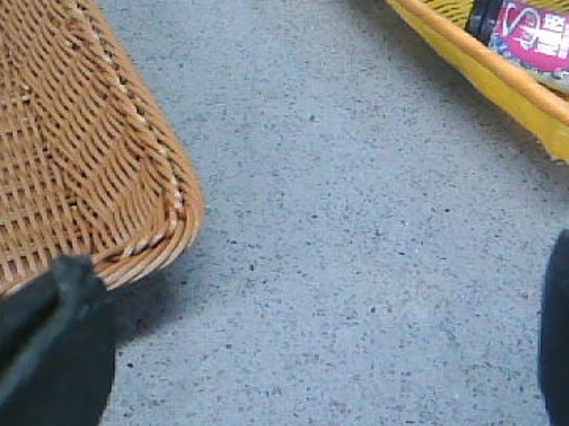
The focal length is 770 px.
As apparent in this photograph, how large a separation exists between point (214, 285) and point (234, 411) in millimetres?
63

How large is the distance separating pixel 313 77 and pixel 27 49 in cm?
16.6

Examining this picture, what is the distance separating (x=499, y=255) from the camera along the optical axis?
1.297ft

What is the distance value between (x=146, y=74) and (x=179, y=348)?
191 millimetres

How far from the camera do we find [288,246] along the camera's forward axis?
389mm

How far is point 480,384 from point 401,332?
1.63 inches

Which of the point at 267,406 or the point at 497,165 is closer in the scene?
the point at 267,406

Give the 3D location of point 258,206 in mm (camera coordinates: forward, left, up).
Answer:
(404, 13, 3)

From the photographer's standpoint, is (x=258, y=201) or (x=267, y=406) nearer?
(x=267, y=406)

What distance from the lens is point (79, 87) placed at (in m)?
0.385

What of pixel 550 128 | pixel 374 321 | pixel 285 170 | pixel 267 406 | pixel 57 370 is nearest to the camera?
pixel 57 370

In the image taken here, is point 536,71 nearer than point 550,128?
No

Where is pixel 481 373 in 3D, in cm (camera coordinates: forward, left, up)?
(35.0, -8.9, -7.2)

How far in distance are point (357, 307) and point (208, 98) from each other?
16.5 cm

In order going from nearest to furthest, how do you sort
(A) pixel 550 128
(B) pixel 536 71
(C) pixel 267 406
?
(C) pixel 267 406 → (A) pixel 550 128 → (B) pixel 536 71

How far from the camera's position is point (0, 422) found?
84 mm

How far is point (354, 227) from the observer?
40.1 centimetres

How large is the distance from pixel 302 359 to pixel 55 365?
0.260 m

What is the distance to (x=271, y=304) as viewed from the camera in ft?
1.199

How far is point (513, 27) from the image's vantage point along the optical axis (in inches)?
17.77

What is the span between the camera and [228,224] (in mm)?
395

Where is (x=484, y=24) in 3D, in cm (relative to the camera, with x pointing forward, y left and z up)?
(45.4, -12.2, 11.4)

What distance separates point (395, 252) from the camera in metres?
0.392
